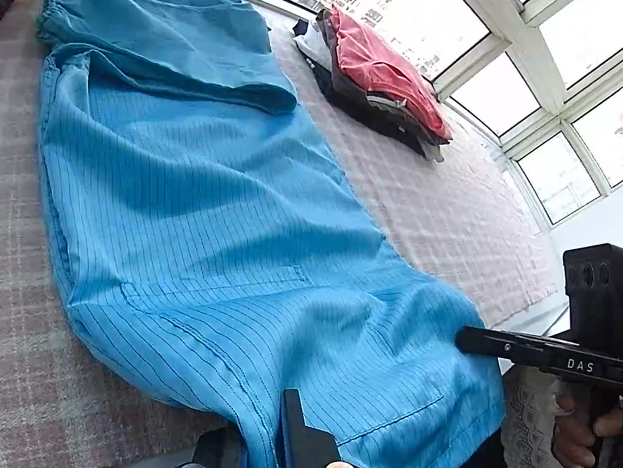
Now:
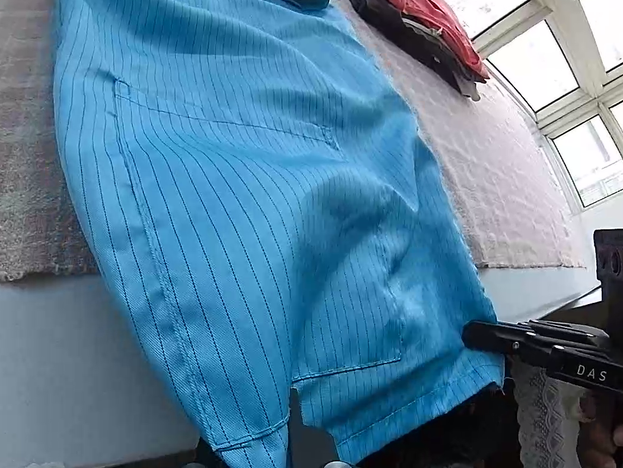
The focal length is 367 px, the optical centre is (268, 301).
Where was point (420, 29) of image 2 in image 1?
[385, 104]
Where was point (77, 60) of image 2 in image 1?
[86, 270]
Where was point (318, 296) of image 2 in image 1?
hidden
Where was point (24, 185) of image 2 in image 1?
[74, 393]
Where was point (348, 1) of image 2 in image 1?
[314, 81]
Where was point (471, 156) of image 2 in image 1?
[436, 233]
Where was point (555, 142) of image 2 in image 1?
[520, 164]
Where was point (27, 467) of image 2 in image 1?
out of view
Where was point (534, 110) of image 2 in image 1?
[498, 135]
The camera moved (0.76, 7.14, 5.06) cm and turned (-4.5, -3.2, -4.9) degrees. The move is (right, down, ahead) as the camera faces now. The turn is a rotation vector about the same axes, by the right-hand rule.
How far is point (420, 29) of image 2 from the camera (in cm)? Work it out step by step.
In image 1: (385, 104)
Lens distortion: too large to triangulate
Depth by eye ≈ 36.1 cm
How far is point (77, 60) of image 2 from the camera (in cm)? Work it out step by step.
In image 1: (86, 270)
Lens distortion: too large to triangulate
Depth by eye ≈ 12.2 cm
